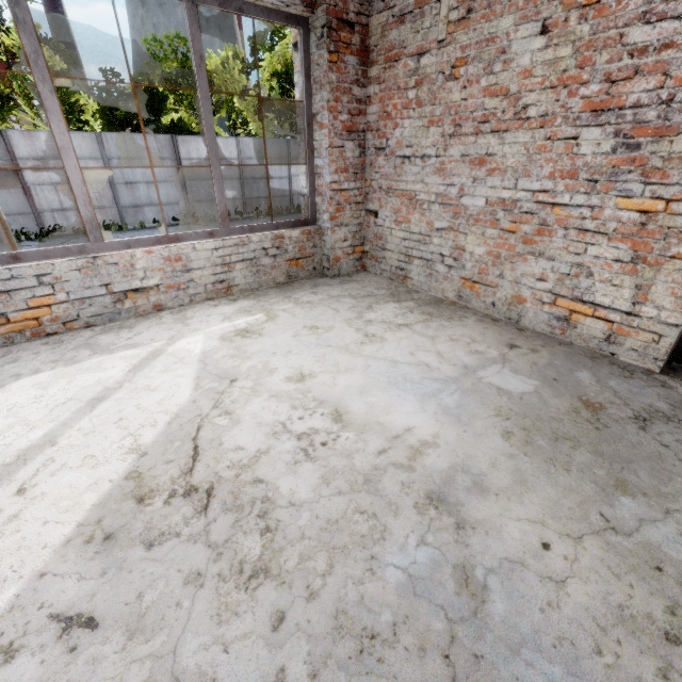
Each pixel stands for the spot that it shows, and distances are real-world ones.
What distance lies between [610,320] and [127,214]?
18140 millimetres

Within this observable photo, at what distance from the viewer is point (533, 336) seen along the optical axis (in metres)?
3.29

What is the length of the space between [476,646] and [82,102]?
74.8ft

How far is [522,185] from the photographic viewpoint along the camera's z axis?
3.11 meters

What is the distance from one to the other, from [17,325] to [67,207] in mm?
14773

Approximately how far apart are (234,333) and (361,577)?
8.24ft

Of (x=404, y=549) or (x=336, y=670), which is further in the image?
(x=404, y=549)

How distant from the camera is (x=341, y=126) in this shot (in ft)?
13.6

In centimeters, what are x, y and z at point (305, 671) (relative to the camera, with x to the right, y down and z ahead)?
(-12, 111, 114)

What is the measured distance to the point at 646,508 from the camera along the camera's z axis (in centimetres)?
166

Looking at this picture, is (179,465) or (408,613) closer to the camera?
(408,613)

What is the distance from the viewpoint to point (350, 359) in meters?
2.92

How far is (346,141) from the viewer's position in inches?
168

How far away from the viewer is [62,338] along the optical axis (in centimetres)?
330

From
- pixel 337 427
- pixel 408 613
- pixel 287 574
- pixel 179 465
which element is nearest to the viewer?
pixel 408 613

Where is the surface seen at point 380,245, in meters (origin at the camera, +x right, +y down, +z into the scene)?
(0.56, -1.33, 4.77)

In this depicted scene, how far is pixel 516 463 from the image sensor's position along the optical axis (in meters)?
1.92

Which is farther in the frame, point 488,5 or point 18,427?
point 488,5

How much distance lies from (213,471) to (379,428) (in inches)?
39.5

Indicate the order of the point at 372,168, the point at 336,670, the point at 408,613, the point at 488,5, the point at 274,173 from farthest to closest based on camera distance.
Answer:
1. the point at 274,173
2. the point at 372,168
3. the point at 488,5
4. the point at 408,613
5. the point at 336,670

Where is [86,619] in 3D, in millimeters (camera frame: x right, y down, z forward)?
(-948, 1040, 1272)

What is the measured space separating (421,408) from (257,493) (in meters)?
1.19

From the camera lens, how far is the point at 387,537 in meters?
1.54
